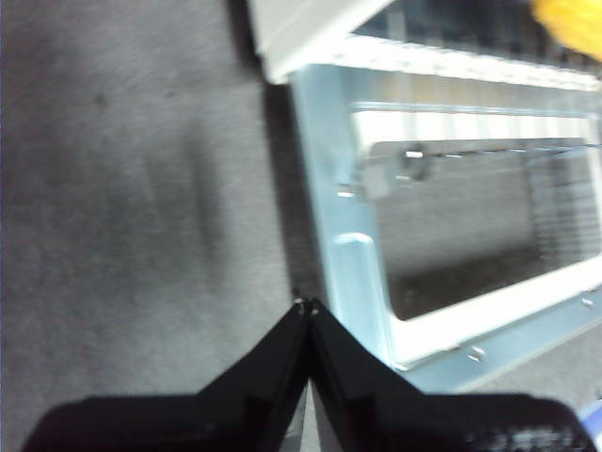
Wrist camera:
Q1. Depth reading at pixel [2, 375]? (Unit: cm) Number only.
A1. 15.6

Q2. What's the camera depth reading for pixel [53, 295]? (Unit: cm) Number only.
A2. 16.7

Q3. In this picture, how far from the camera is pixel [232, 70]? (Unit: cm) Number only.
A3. 21.8

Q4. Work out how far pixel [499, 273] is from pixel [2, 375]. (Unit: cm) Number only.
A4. 29.3

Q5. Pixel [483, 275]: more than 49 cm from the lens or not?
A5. nope

